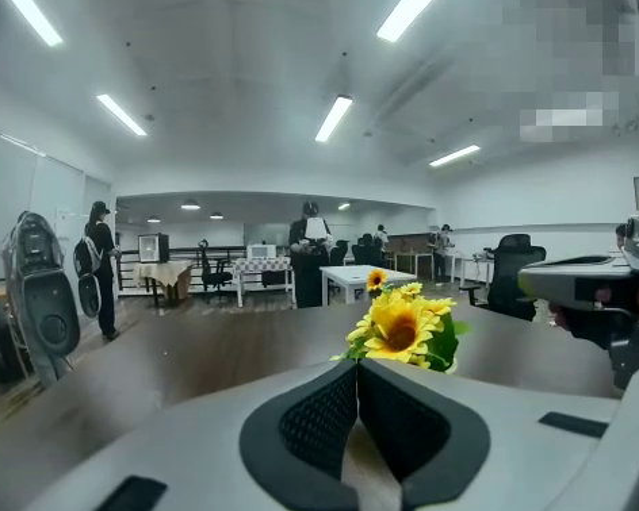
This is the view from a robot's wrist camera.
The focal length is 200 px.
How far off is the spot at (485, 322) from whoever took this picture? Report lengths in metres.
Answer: 0.48 metres
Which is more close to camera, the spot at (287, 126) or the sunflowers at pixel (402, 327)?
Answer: The sunflowers at pixel (402, 327)
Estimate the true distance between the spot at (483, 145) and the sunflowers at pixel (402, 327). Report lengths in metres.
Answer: 5.06 metres
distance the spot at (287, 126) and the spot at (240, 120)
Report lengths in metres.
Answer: 0.89 metres
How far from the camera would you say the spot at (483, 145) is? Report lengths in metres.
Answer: 3.18 metres
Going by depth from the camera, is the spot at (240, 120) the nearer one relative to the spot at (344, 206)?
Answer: Yes
